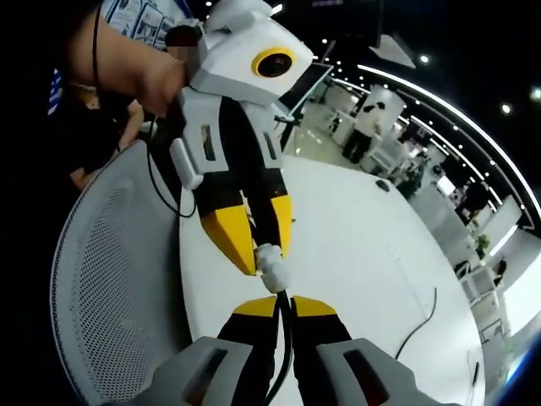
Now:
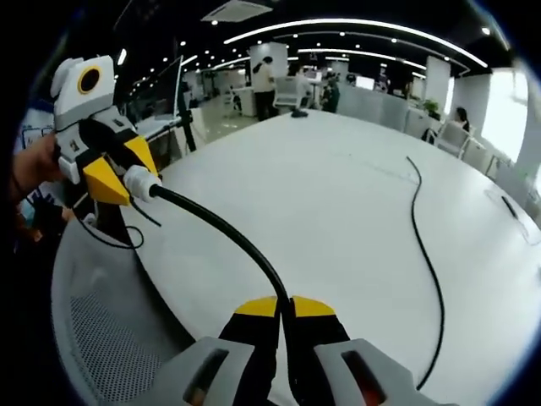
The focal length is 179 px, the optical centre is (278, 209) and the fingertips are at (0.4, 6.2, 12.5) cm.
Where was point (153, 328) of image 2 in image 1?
[160, 309]
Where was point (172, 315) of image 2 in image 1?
[182, 302]
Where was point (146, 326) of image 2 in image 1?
[155, 299]
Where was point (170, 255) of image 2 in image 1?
[209, 250]
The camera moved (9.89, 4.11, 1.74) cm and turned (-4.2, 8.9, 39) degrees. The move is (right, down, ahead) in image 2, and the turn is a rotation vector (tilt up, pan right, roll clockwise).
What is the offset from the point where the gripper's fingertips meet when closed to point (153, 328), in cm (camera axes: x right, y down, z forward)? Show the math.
In image 1: (160, 309)
Lens distortion: too large to triangulate
Depth by eye ≈ 16.8 cm
Right of the camera ≈ -18.1 cm
Down from the camera ≈ 17.2 cm
From the fingertips = (right, down, depth) - fingertips = (-18.1, 17.2, 16.8) - (0.4, 6.2, 12.5) = (-18.5, 11.0, 4.3) cm
Between the fingers? no
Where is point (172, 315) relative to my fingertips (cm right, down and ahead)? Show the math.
In image 1: (182, 302)
Lens distortion: too large to triangulate
Depth by eye ≈ 20.0 cm
Right of the camera ≈ -15.9 cm
Down from the camera ≈ 16.0 cm
From the fingertips = (right, down, depth) - fingertips = (-15.9, 16.0, 20.0) - (0.4, 6.2, 12.5) = (-16.3, 9.8, 7.5) cm
Between the fingers? no
